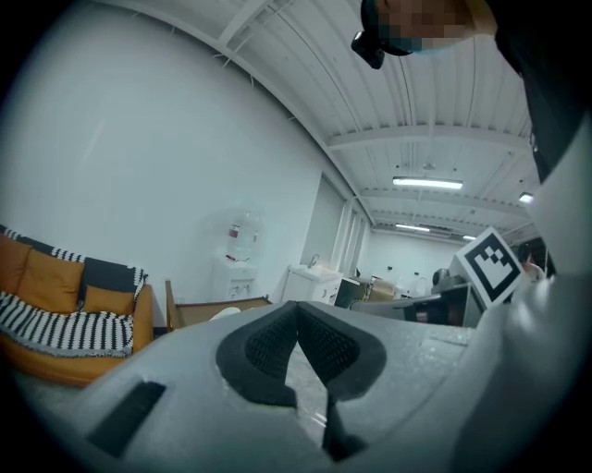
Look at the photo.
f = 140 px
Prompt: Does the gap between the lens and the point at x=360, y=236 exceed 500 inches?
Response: Nope

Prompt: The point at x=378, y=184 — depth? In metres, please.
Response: Close to 3.183 metres.

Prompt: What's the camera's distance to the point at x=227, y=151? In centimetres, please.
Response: Somewhere near 111.7 centimetres.

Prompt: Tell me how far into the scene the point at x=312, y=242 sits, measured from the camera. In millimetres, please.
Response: It's 2743 millimetres away.

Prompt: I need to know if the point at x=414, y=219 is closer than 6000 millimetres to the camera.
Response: Yep

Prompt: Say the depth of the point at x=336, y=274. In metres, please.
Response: The camera is 2.404 metres from the point at x=336, y=274.

